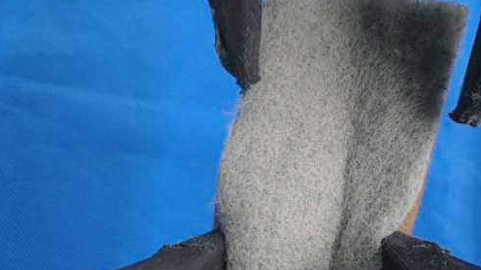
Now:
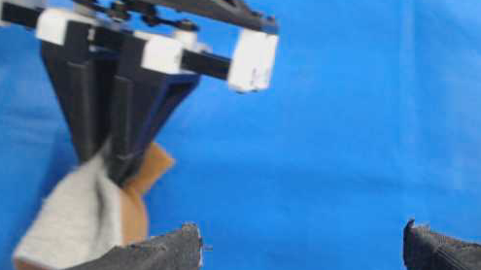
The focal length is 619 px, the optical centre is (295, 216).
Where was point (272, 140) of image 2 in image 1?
hidden
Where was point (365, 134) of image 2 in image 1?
hidden
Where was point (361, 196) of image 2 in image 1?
hidden
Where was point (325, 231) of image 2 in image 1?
hidden
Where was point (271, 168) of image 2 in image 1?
hidden
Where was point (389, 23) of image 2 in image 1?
out of view
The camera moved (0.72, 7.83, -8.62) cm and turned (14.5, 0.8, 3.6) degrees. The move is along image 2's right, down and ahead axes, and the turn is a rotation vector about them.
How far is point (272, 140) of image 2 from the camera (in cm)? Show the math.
Match in image 1: hidden, so can't triangulate
Estimated depth ≈ 39.7 cm
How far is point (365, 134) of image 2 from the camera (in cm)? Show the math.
Match in image 1: hidden, so can't triangulate
Estimated depth ≈ 40.6 cm
